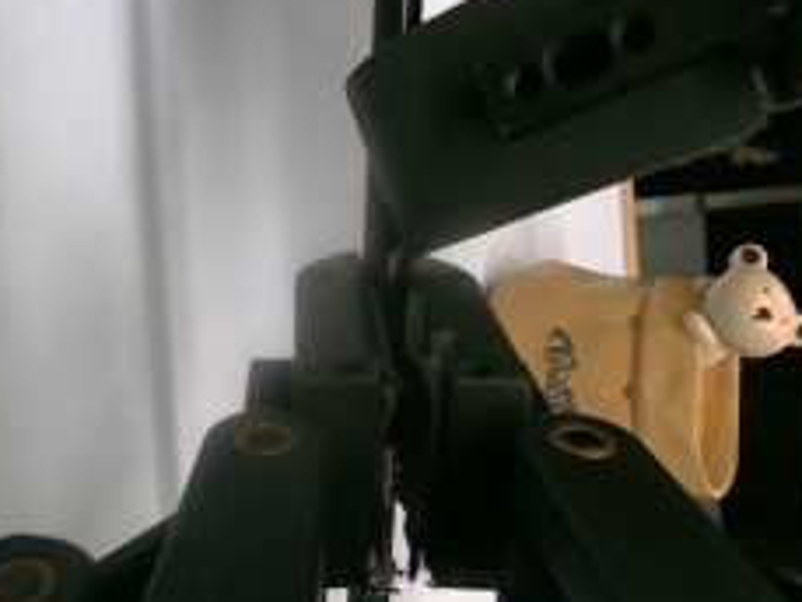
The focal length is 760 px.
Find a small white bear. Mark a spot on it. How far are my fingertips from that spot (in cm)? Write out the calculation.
Where the fingertips would meet: at (363, 330), depth ≈ 11.2 cm
Small white bear: at (751, 323), depth ≈ 23.2 cm
Forward = object depth - fingertip depth = 23.2 - 11.2 = 12.0 cm
Right of the fingertips ≈ 12.8 cm
Down from the fingertips ≈ 0.5 cm
Distance = √(forward² + right² + down²) = √(12.0² + 12.8² + 0.5²) = 17.6 cm
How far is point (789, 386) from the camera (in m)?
1.685
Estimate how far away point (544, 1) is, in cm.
7.7
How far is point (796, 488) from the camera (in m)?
1.684
